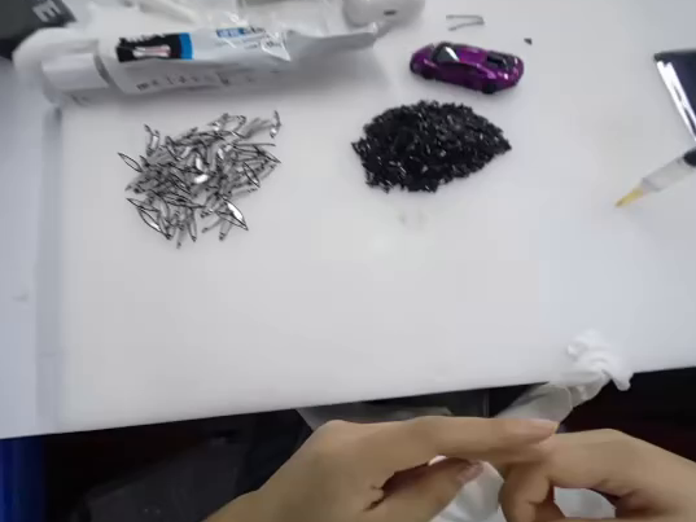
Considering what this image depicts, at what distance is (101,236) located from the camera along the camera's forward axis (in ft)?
0.859

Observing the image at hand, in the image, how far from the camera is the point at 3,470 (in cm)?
31.0

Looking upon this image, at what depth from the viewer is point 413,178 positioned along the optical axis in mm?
270

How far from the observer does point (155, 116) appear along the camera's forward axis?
1.000ft

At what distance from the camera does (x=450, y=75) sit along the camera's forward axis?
305 mm

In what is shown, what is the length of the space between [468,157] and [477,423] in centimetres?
21.3

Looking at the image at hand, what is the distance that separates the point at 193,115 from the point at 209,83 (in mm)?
29

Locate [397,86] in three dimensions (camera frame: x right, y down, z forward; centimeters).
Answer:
(3.4, -15.3, 31.2)

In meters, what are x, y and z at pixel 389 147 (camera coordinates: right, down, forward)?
(0.026, -0.090, 0.275)

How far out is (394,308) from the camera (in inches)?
9.17

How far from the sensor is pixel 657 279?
9.43 inches

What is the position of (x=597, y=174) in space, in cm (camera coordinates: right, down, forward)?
(15.7, -6.9, 27.5)

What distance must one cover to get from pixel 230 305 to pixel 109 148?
0.169 m

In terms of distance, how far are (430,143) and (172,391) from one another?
0.807 feet

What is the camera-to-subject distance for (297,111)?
303 mm

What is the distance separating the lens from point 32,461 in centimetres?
35.0
